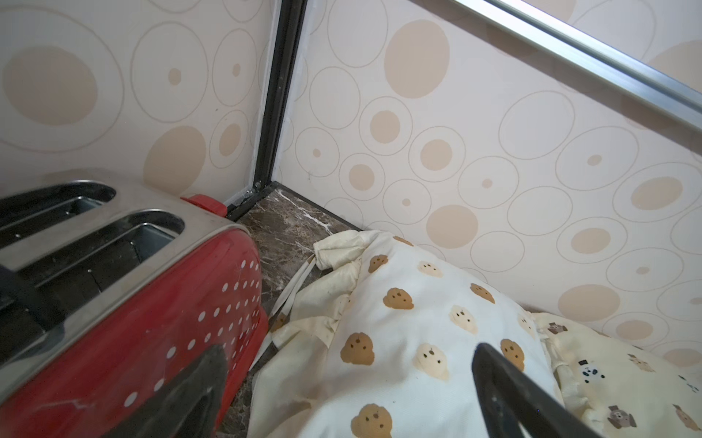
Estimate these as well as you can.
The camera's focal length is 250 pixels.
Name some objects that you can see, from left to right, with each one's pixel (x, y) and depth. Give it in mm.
red toaster: [128, 308], 124 mm
white pillow: [398, 362], 264 mm

